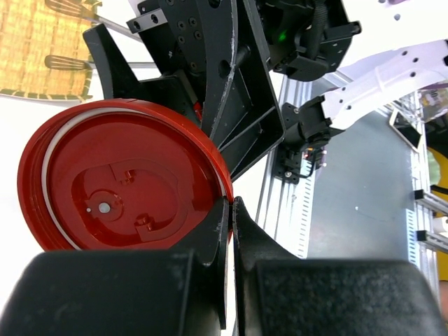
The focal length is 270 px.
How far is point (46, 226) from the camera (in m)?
0.16
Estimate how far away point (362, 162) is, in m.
0.75
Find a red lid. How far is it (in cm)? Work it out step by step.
Location: (119, 173)
Opposite edges: (18, 175), (228, 172)
Size in pixels = sqrt((228 - 18)**2 + (175 - 172)**2) = 210 px
True size ~ 11.0 cm
Distance from the camera = focal length * true size / size in pixels = 270 * 11.0 / 210 = 14.1 cm
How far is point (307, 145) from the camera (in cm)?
58.1
